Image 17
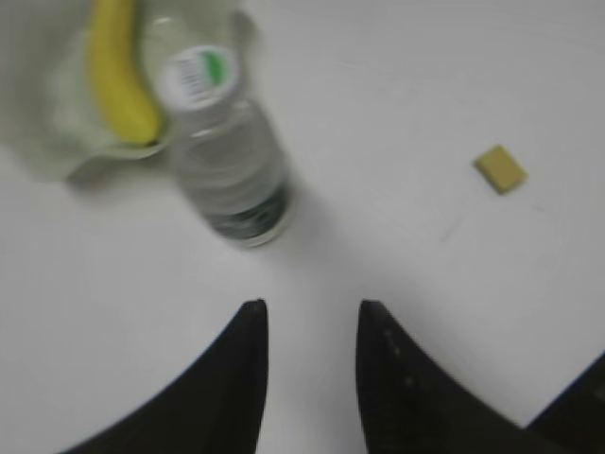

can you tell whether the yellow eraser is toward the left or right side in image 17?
Right.

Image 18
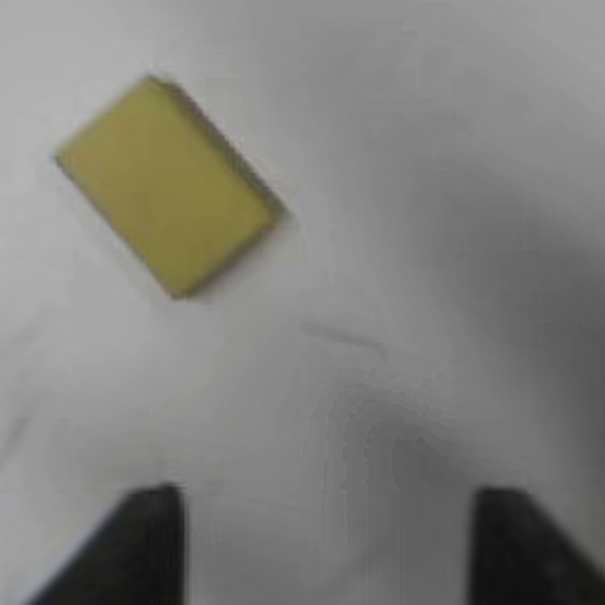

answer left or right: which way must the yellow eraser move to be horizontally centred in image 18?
Right.

